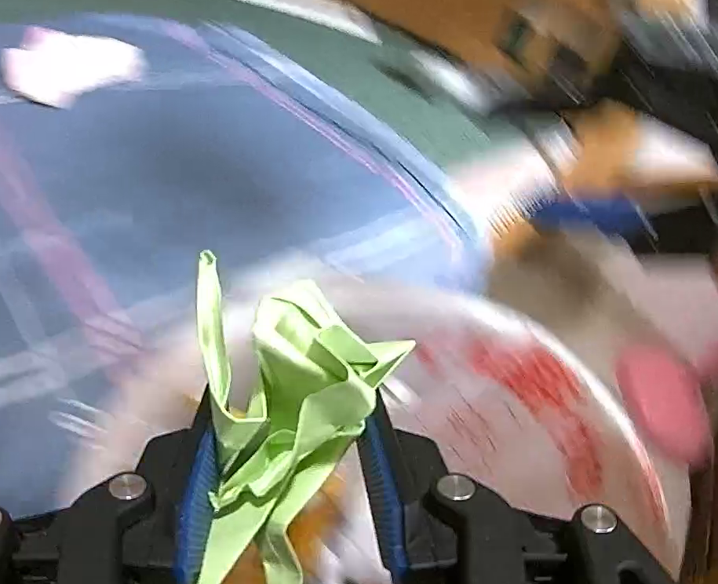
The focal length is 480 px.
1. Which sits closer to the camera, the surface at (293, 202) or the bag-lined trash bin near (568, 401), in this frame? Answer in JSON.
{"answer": "bag-lined trash bin near (568, 401)"}
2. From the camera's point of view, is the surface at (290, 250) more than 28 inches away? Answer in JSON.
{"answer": false}
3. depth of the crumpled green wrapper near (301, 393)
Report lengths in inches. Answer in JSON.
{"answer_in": 4.1}
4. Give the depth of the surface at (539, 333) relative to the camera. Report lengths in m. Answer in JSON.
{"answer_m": 0.263}
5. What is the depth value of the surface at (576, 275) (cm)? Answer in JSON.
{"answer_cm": 141.4}
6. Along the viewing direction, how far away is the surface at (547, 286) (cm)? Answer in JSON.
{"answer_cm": 133.5}
